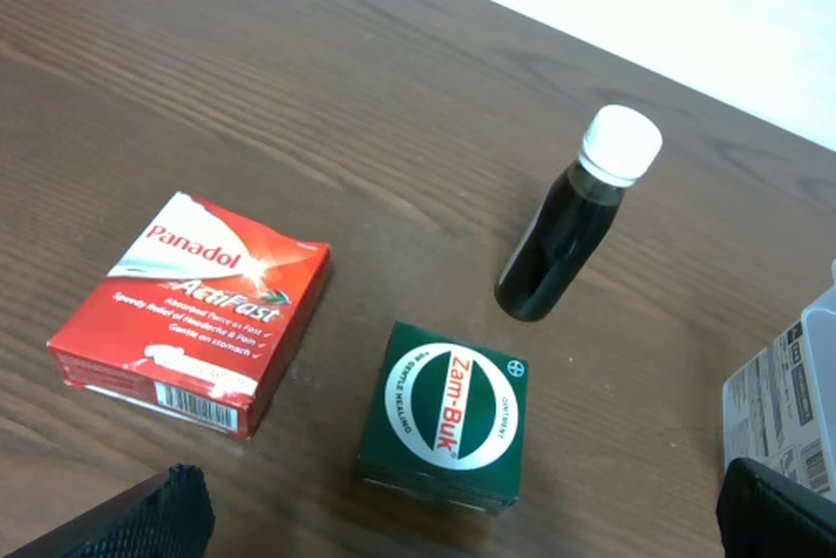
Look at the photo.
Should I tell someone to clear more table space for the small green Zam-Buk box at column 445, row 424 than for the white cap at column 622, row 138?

yes

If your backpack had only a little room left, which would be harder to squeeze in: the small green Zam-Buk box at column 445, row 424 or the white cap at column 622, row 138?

the small green Zam-Buk box

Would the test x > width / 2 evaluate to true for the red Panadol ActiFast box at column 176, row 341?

no

